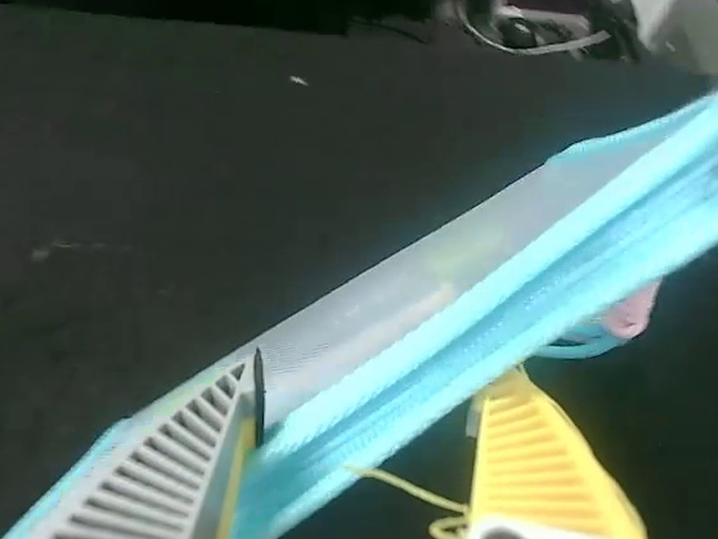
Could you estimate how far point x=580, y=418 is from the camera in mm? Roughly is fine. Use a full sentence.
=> Looking through the camera, point x=580, y=418 is about 316 mm away.
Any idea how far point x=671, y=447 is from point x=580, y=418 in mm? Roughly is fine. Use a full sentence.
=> As the crow flies, point x=671, y=447 to point x=580, y=418 is 46 mm.
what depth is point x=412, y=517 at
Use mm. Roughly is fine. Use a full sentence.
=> Point x=412, y=517 lies at roughly 269 mm from the camera.
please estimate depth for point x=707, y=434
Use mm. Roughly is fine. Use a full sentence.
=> The depth of point x=707, y=434 is 314 mm.
